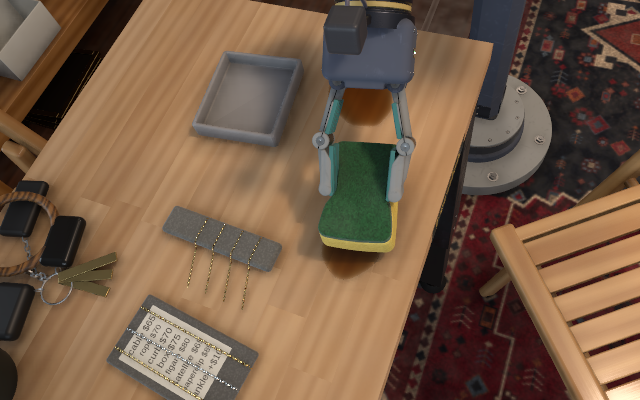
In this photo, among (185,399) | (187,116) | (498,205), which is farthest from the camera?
(498,205)

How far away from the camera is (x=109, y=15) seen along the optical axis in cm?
182.9

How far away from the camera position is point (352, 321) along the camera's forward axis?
47.3 centimetres

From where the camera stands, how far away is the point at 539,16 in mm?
1540

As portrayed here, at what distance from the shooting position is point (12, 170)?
1.590 meters

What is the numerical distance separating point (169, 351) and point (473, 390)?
83.4 cm

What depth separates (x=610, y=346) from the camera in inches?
44.24

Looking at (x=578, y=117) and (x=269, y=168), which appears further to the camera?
(x=578, y=117)

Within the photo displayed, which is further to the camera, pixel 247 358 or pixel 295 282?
pixel 295 282

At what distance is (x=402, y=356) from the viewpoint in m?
1.179

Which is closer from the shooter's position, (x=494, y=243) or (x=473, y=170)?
(x=494, y=243)

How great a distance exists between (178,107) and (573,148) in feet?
3.523

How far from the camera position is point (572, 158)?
1.327 m

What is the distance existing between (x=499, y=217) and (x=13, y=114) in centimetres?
129.2

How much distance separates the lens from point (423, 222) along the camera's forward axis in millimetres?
504

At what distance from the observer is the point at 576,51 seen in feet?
4.812

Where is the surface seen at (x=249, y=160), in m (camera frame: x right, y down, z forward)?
(-0.074, -0.041, 0.565)

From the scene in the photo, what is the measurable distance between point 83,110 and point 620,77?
1334 millimetres

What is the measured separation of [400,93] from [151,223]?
283 mm

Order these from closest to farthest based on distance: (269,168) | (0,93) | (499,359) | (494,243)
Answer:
(269,168) → (494,243) → (499,359) → (0,93)

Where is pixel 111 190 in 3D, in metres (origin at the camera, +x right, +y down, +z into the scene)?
(-0.223, -0.010, 0.575)

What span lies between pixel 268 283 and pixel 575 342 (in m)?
0.448

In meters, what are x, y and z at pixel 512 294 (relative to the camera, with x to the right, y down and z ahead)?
(0.429, 0.211, 1.202)
